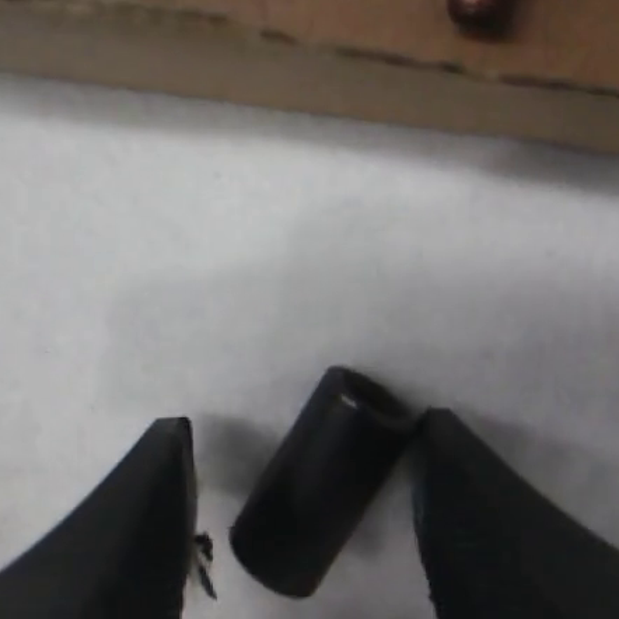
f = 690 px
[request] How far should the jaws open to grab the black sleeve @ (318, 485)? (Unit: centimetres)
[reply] 1.7 centimeters.
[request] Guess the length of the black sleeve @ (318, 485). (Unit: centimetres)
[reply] 3.8 centimeters.
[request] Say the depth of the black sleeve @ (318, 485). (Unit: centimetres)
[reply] 11.1 centimeters.
